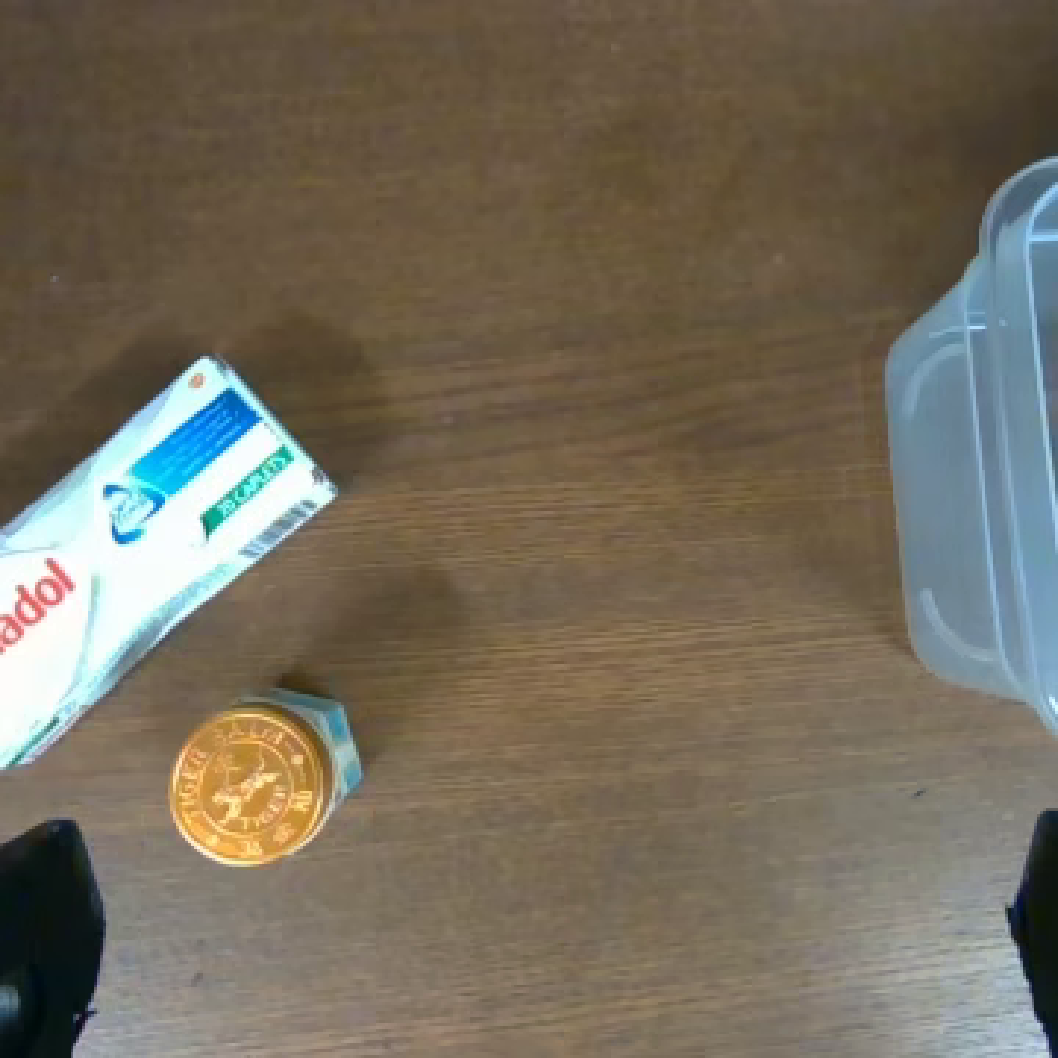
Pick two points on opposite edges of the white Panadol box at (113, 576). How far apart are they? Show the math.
Physical span ≈ 5.0 cm
Edges: (45, 495), (164, 637)
Apparent span = √((164 - 45)² + (637 - 495)²) = 185 px
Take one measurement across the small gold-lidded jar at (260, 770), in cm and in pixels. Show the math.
Physical span ≈ 3.8 cm
Edges: (211, 721), (319, 829)
Apparent span = √((319 - 211)² + (829 - 721)²) = 153 px
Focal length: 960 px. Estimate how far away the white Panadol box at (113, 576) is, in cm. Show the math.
Depth = focal length · physical span / apparent span = 960 · 5.0 / 185 = 25.9 cm
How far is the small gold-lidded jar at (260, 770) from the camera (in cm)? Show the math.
Depth = focal length · physical span / apparent span = 960 · 3.8 / 153 = 23.8 cm
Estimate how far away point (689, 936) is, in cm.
28.6
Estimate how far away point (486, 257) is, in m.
0.303
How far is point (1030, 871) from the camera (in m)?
0.095
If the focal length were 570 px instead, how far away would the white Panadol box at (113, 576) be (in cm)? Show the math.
Depth = focal length · physical span / apparent span = 570 · 5.0 / 185 = 15.4 cm
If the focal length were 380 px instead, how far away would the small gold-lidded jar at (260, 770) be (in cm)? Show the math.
Depth = focal length · physical span / apparent span = 380 · 3.8 / 153 = 9.4 cm
